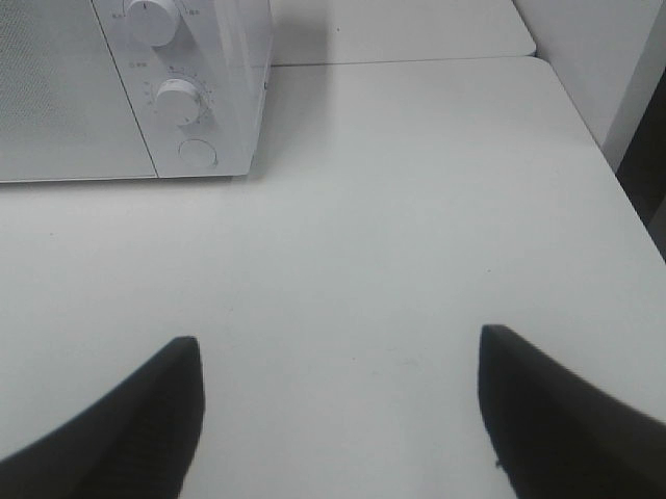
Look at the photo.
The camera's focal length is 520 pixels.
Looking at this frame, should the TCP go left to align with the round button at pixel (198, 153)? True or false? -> True
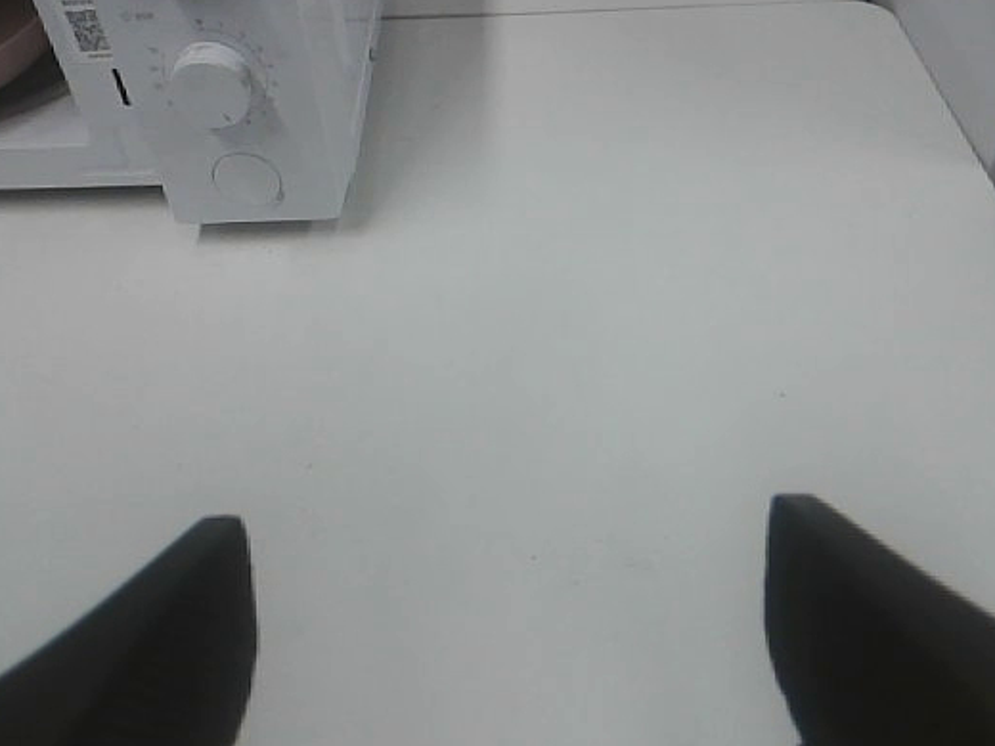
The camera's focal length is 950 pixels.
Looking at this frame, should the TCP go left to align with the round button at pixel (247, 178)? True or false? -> True
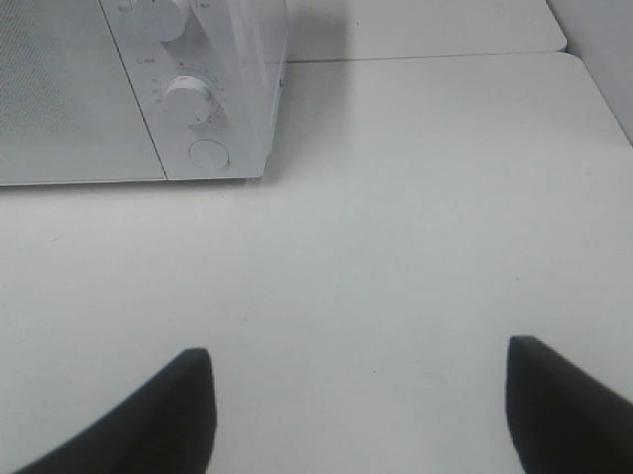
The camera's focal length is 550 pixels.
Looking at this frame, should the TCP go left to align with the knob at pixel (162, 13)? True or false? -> True
